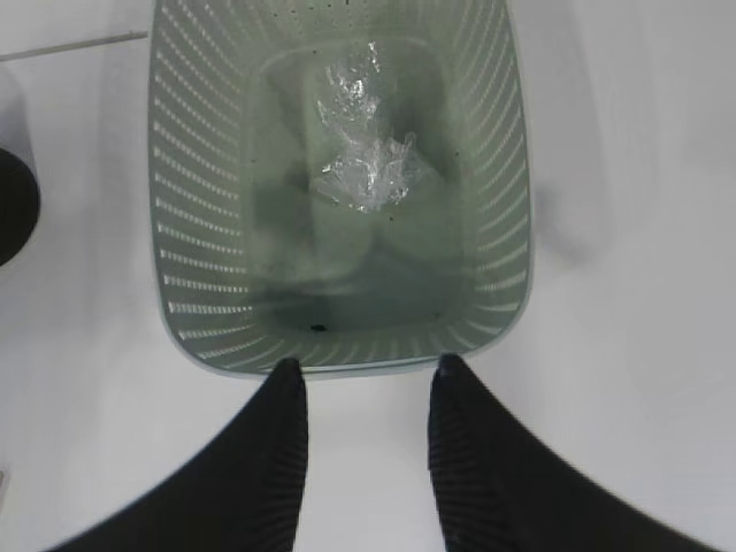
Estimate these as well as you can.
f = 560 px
Only counting the approach direction, the plastic sheet located at (366, 155) is forward of the fingertip plane by 17.7 cm.
To be in line with the plastic sheet located at (366, 155), the fingertips should slide 0.4 cm to the right.
